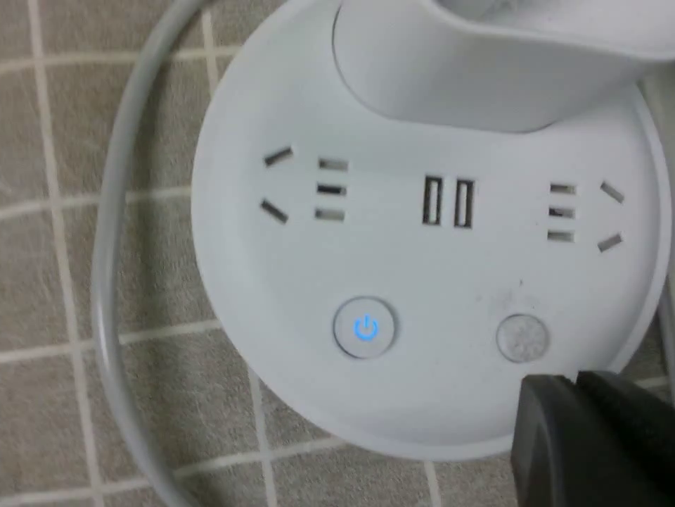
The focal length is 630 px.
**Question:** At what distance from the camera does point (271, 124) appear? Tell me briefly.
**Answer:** Around 0.165 m.

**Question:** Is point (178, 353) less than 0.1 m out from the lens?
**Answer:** no

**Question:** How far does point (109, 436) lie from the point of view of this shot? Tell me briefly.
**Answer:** Around 0.181 m.

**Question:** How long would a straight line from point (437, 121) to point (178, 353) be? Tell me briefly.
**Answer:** Roughly 0.099 m.

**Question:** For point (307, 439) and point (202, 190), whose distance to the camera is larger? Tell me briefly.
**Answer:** My answer is point (307, 439).

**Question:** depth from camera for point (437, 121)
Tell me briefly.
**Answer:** That's 0.169 m.

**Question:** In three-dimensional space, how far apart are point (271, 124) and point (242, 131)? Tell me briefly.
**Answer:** About 0.008 m, straight-line.

